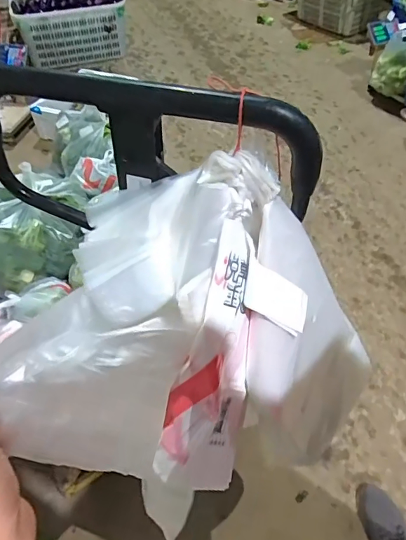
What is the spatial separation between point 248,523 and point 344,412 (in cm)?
68.2

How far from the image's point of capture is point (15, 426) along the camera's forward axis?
1.375 feet

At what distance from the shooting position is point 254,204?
0.476m

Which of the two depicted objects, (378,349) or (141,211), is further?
(378,349)

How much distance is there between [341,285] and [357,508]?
2.459ft

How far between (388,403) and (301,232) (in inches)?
45.02

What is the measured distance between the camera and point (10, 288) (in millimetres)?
1357

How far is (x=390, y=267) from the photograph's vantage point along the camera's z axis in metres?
1.786

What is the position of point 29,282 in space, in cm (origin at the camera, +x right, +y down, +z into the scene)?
(-51.8, 3.2, 135.3)

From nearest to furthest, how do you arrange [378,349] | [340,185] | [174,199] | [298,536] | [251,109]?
[251,109]
[174,199]
[298,536]
[378,349]
[340,185]

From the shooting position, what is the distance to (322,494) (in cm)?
129.4

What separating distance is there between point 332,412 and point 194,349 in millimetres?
369

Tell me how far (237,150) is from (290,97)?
2309 mm

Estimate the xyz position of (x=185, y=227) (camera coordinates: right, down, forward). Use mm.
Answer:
(-18, -46, 466)

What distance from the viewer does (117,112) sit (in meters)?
0.451

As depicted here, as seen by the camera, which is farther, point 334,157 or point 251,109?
point 334,157

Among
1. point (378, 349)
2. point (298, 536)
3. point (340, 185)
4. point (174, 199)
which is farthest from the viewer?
point (340, 185)

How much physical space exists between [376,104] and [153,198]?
2.505m

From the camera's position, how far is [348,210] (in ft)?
6.605

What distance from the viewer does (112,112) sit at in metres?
0.451

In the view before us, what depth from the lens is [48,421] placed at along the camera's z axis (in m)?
0.440

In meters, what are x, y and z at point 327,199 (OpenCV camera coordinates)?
(0.590, -0.339, 2.056)

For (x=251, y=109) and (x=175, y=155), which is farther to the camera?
(x=175, y=155)
